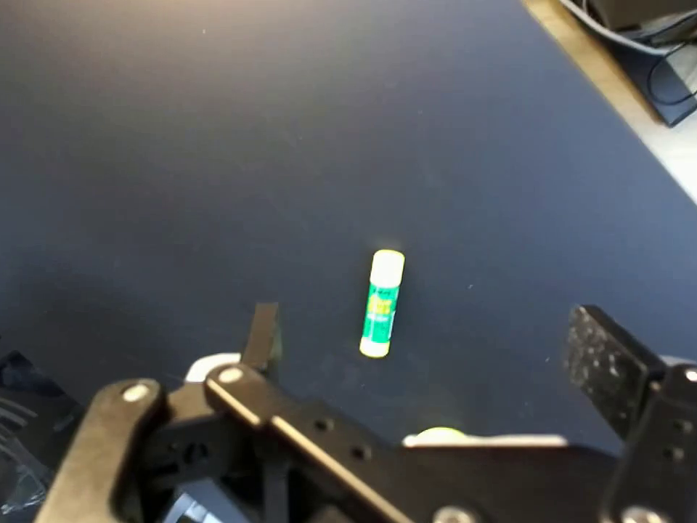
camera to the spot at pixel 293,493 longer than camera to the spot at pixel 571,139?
No
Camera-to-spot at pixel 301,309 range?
~61.0 centimetres
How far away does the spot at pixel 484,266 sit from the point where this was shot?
~56.9 centimetres
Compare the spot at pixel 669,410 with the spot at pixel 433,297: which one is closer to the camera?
The spot at pixel 669,410
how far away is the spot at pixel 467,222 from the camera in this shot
~55.6 centimetres
